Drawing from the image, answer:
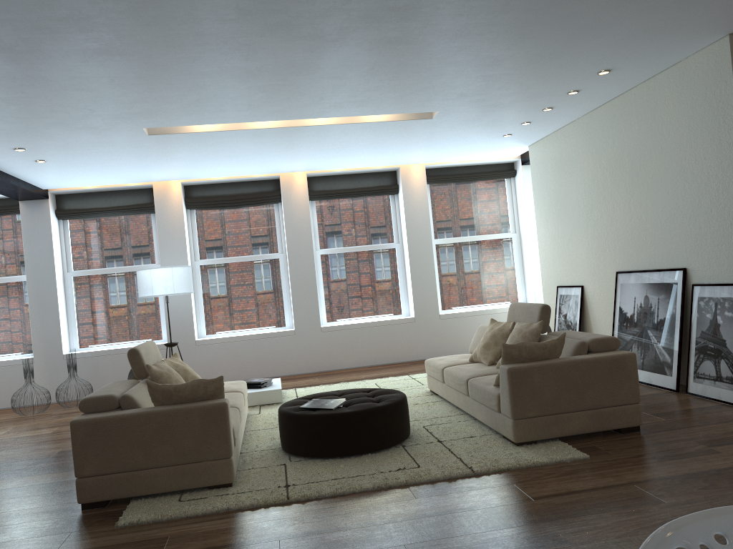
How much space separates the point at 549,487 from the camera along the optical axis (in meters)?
3.70

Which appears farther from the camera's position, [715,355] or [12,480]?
[715,355]

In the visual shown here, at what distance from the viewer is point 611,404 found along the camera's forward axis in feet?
15.2

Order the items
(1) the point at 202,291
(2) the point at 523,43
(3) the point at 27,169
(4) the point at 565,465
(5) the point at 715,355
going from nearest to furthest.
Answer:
(4) the point at 565,465, (2) the point at 523,43, (5) the point at 715,355, (3) the point at 27,169, (1) the point at 202,291

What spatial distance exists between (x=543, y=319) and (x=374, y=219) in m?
4.86

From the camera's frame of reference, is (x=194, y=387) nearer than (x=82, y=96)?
Yes

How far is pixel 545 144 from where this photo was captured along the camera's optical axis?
8.54m

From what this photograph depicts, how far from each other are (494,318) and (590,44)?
553 centimetres

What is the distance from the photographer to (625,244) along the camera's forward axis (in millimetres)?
6851

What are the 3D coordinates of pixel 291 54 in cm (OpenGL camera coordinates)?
(-55, 161, -463)

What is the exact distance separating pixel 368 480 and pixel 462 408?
186 cm

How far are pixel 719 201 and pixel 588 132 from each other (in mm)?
2312

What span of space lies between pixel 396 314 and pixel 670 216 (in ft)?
15.9

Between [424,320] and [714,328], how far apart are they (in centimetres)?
481

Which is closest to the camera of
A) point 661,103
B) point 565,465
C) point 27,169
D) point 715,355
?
point 565,465

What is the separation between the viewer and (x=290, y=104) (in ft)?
19.3

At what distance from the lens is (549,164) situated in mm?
8465

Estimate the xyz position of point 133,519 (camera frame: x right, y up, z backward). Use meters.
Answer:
(-1.38, -1.45, -3.76)

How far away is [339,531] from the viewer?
10.9 feet

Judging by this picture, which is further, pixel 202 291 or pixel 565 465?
pixel 202 291

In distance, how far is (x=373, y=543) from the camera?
124 inches

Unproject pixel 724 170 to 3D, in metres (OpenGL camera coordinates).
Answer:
(2.98, 0.87, -5.28)

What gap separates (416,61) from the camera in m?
5.04
